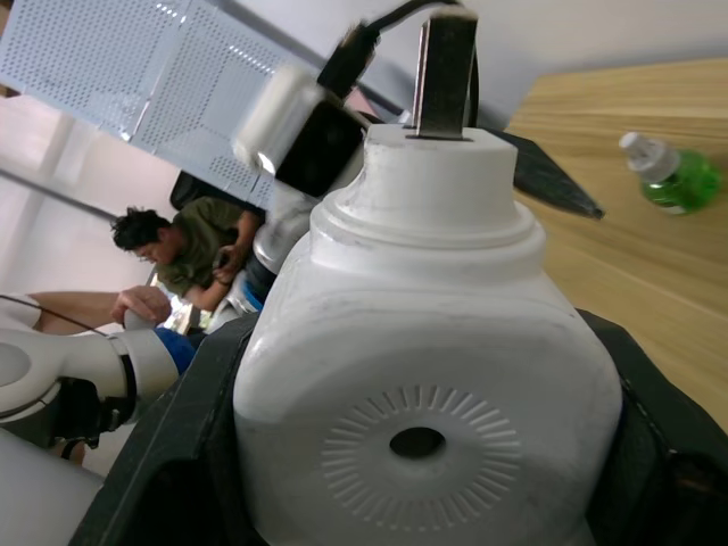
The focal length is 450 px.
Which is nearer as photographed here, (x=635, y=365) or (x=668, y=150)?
(x=635, y=365)

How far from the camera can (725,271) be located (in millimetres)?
293

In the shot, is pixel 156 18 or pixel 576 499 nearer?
pixel 576 499

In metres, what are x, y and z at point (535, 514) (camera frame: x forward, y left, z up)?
(0.069, -0.027, -0.038)

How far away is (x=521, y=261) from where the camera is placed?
0.206 feet

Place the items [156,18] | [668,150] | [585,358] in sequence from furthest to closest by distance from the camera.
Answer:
[156,18] → [668,150] → [585,358]

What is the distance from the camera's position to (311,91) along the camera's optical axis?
17.3cm

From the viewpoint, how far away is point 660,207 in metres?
0.354

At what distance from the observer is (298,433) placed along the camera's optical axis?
0.062 m

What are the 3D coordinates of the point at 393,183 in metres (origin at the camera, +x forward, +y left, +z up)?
(0.061, -0.004, 0.012)

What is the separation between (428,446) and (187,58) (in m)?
1.249

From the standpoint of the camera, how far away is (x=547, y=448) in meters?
0.064

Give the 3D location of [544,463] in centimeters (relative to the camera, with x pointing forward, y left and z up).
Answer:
(6.5, -2.7, -2.8)

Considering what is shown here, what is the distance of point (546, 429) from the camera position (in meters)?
0.063

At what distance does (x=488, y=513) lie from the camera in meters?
0.070

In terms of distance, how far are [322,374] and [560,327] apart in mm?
32

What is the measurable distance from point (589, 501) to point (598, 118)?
496 millimetres

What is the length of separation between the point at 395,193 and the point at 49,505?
0.271 metres

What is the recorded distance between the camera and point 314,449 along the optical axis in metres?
0.063

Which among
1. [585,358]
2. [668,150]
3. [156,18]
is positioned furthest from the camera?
[156,18]

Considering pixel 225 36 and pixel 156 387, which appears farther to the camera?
pixel 225 36

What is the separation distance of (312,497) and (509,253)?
0.153 ft
